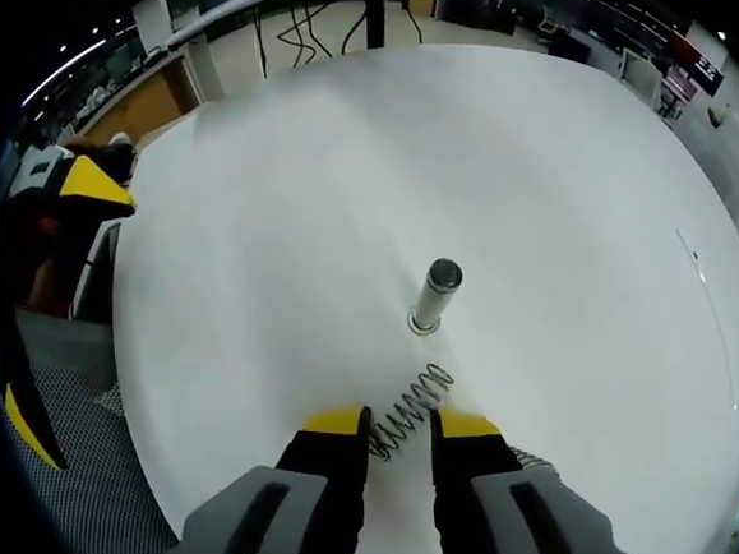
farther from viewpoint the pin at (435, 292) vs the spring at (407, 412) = spring
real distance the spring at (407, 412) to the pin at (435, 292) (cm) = 6.9
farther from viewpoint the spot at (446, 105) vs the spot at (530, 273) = spot at (446, 105)
